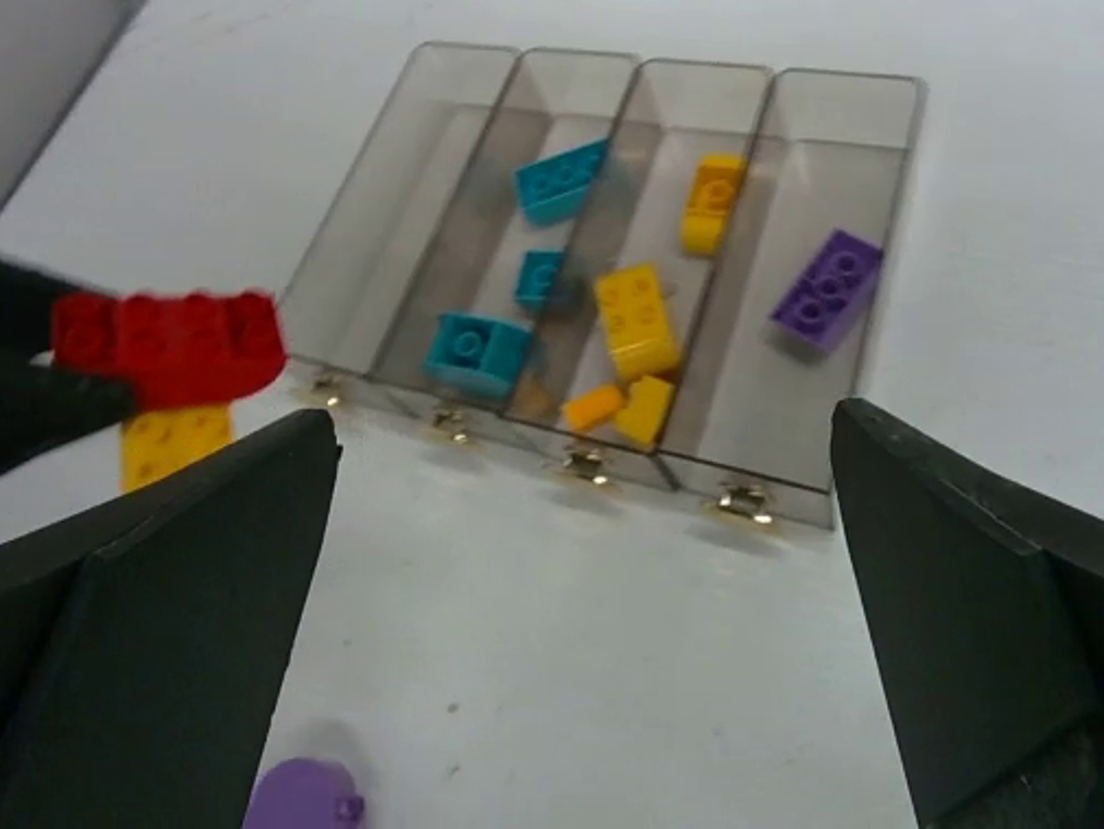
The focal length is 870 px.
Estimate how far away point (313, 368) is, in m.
0.466
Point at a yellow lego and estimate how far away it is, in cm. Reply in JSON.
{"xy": [639, 335], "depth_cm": 43.4}
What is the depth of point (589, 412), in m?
0.455
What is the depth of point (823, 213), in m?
0.486
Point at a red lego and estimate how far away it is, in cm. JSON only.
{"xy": [197, 348], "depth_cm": 26.2}
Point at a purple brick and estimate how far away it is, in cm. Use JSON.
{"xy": [834, 292], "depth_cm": 44.8}
